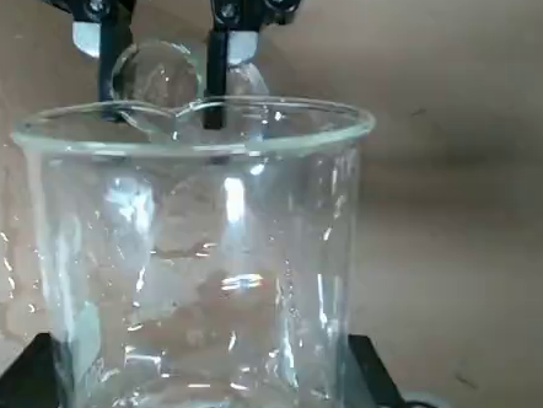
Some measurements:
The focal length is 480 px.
Query: How much distance lies between the surface at <250, 197> and the surface at <483, 381>, point to point in mm?
Result: Approximately 262 mm.
Query: How much distance lies between the surface at <295, 315> and the surface at <380, 154>, point to point in mm?
Result: Approximately 137 mm.
Query: How much distance lies between the surface at <334, 192> and the surface at <197, 384>, point to point in mm?
Result: Approximately 146 mm.
Query: Could you check which is nearer to the camera, the surface at <250, 197> or the surface at <467, 262>?
Result: The surface at <250, 197>.
Query: Who's farther from the camera here, the surface at <483, 381> or the surface at <197, 384>?
Result: The surface at <483, 381>.
Query: Depth reading at the surface at <380, 154> in mm?
Result: Approximately 344 mm.
